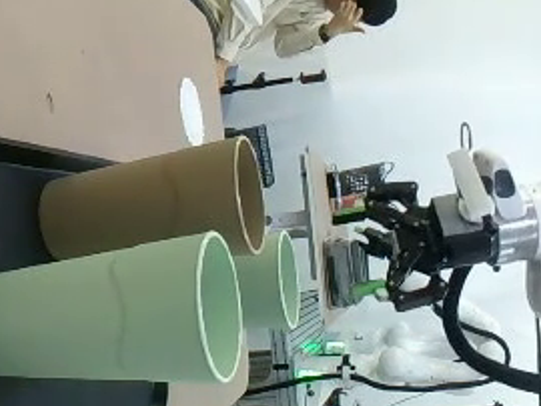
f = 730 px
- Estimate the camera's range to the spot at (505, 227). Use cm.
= 77
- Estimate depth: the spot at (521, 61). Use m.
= 3.45
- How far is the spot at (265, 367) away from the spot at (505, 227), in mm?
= 1730
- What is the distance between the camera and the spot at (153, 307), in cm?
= 38
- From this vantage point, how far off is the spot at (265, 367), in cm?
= 239
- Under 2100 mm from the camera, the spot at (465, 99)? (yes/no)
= No
